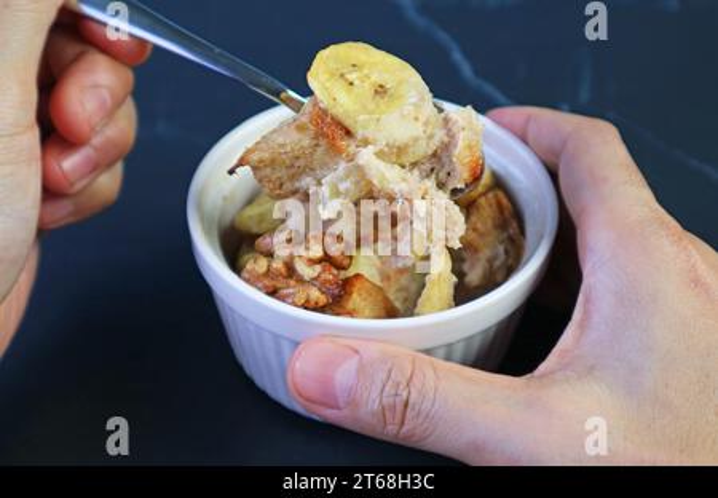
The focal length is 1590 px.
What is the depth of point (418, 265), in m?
0.374
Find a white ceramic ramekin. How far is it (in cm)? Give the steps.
Position in the image: (289, 324)
Edges: (200, 267), (544, 267)
Size in the image = 544 - 200 = 344 px
Actual size ≈ 8.3 cm
Distance from the camera = focal length · actual size / size in the image = 1590 · 8.3 / 344 = 38.4 cm
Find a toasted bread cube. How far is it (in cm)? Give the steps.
Position in the image: (492, 241)
Edges: (485, 289), (498, 189)
Size in the image = √((498 - 485)² + (289 - 189)²) = 101 px
Actual size ≈ 2.5 cm
Distance from the camera = focal length · actual size / size in the image = 1590 · 2.5 / 101 = 39.4 cm
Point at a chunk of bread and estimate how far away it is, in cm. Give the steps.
Position in the image: (297, 152)
Edges: (256, 177), (340, 125)
Size in the image = √((340 - 256)² + (177 - 125)²) = 99 px
Actual size ≈ 2.4 cm
Distance from the camera = focal length · actual size / size in the image = 1590 · 2.4 / 99 = 38.5 cm
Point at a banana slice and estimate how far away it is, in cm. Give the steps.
Position in the image: (377, 101)
Edges: (319, 53), (434, 149)
Size in the image = √((434 - 319)² + (149 - 53)²) = 150 px
Actual size ≈ 3.5 cm
Distance from the camera = focal length · actual size / size in the image = 1590 · 3.5 / 150 = 37.1 cm
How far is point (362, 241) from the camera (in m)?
0.376
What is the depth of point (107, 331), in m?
0.422
